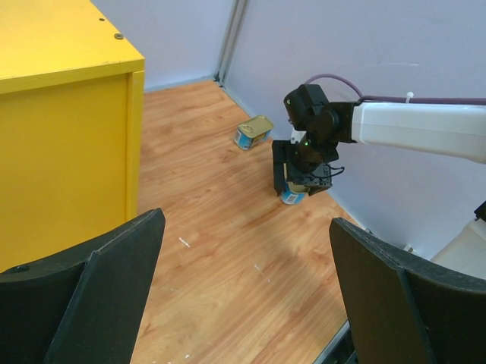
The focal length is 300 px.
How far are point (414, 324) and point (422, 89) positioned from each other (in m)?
0.623

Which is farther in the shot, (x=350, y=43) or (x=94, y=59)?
(x=350, y=43)

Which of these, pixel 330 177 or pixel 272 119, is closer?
pixel 330 177

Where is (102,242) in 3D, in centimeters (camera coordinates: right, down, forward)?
(-4.9, 2.0, 9.9)

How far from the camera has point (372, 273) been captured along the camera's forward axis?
3.88 inches

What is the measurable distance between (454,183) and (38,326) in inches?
27.84

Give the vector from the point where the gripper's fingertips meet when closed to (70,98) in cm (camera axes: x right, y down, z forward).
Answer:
(-15.0, -9.2, 10.1)

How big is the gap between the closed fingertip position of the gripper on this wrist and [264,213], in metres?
0.499

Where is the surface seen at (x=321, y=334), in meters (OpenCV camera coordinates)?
(0.130, 0.263, 0.517)

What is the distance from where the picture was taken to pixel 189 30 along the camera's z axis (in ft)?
2.509

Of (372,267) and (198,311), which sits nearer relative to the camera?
(372,267)

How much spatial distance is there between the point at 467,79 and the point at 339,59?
256 millimetres

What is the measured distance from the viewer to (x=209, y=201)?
0.619m

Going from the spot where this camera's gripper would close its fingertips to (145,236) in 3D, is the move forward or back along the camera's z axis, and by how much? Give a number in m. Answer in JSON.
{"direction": "back", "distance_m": 0.025}

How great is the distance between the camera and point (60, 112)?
0.830 feet

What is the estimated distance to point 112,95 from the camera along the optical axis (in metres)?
0.278

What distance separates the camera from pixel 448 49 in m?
0.520

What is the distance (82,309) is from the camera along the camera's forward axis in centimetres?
7.8

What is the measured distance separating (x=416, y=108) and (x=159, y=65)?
0.652 m

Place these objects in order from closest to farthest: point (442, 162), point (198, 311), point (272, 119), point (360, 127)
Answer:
point (360, 127) < point (198, 311) < point (442, 162) < point (272, 119)

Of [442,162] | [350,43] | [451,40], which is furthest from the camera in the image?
[350,43]

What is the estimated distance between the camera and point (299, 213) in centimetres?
67.6

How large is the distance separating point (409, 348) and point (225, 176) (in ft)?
2.004

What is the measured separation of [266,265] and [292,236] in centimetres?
9.8

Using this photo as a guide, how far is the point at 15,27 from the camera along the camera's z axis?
0.237m

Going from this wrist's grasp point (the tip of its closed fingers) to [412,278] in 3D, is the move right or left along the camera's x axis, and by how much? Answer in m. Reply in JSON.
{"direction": "right", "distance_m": 0.044}

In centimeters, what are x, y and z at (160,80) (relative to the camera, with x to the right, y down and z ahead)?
(-24.2, -28.9, 82.0)
